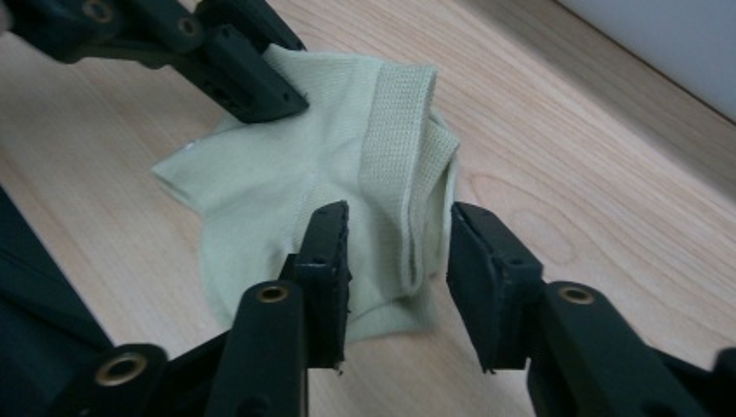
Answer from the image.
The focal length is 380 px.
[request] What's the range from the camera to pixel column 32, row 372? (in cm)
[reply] Roughly 19.5 cm from the viewpoint.
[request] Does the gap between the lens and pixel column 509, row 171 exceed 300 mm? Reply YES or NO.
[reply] NO
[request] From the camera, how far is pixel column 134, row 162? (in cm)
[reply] Depth: 15.1 cm.
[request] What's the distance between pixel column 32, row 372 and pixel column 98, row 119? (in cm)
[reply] approx 14.2 cm
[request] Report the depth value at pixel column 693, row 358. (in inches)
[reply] That's 4.6 in.
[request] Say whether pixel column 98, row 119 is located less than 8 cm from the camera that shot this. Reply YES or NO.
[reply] NO
